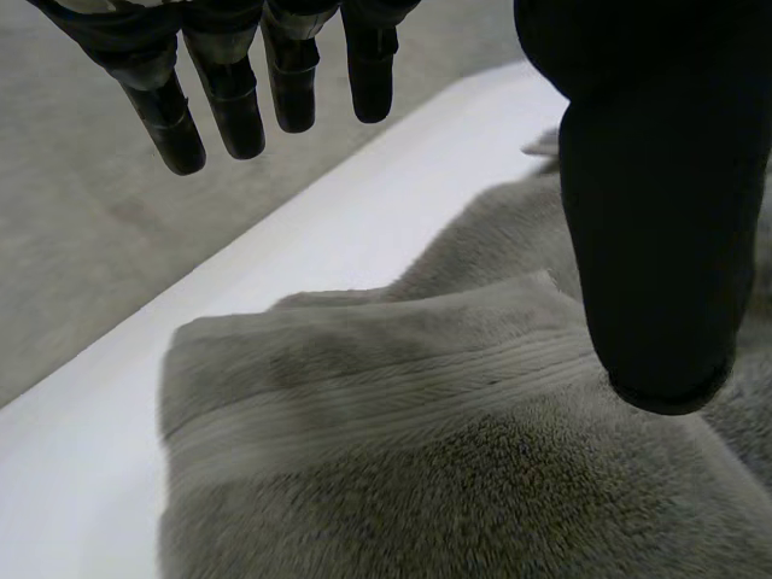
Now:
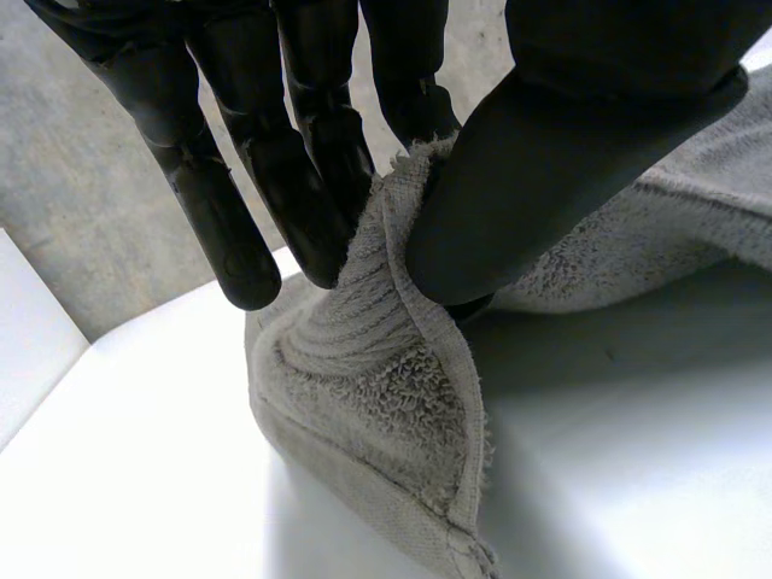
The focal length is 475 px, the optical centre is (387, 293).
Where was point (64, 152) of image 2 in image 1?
out of view
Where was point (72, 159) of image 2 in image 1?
out of view
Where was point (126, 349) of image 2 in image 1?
out of view
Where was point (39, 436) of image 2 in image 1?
out of view
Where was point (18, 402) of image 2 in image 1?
out of view
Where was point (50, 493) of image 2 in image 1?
out of view
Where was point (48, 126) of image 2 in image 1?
out of view
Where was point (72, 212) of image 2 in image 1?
out of view
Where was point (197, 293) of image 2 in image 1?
out of view
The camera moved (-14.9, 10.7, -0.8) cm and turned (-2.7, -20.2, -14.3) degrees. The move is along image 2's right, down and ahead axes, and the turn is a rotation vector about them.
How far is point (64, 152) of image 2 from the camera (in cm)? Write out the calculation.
In image 1: out of view, so can't triangulate
Estimated depth ~ 56.8 cm
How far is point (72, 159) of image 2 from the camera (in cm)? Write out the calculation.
In image 1: out of view, so can't triangulate
Estimated depth ~ 57.2 cm
